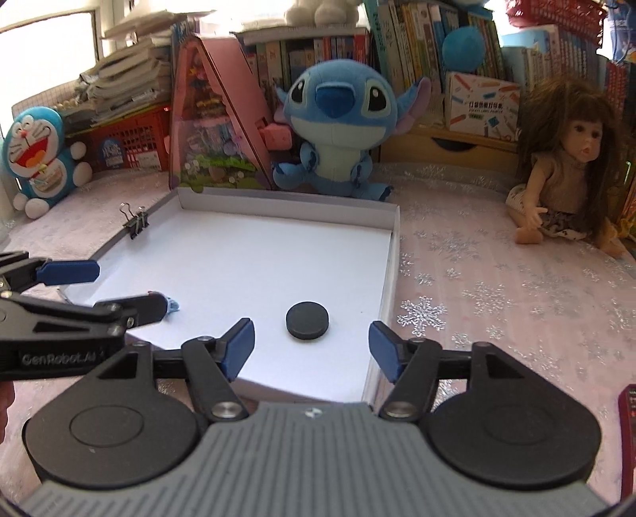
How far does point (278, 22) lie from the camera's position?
0.46 m

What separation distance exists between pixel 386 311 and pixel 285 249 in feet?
0.44

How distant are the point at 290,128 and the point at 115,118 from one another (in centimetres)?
38.7

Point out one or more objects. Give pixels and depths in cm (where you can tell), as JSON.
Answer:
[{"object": "Doraemon plush", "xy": [40, 155]}, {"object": "black binder clip", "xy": [136, 225], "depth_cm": 31.3}, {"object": "black round disc", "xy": [307, 320], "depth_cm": 22.4}]

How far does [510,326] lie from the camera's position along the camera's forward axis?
212 mm

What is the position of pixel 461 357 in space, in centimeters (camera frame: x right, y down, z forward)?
(4.6, 3.2, 8.0)

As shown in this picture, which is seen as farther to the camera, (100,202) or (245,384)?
(100,202)

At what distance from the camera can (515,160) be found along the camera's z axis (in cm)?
37.7

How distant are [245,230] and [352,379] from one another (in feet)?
0.71

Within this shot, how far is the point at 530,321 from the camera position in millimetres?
213

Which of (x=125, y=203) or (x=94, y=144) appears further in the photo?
(x=94, y=144)

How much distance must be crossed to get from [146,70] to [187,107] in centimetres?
17.3

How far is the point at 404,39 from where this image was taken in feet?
1.25

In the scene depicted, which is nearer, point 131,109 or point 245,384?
point 245,384

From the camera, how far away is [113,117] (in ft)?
1.47

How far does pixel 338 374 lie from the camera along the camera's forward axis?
0.635 feet

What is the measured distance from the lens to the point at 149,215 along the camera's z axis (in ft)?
1.10

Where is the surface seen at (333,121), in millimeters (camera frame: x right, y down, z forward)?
(21, -157, 326)
